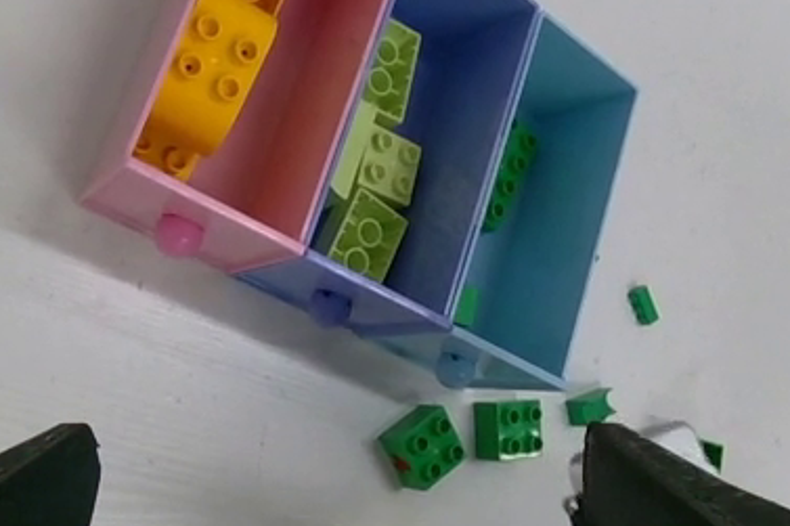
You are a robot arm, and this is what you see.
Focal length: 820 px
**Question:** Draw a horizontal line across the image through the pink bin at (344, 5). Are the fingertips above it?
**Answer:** No.

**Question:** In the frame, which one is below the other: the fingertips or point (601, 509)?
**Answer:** Point (601, 509).

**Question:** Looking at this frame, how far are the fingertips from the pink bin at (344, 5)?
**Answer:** 282 mm.

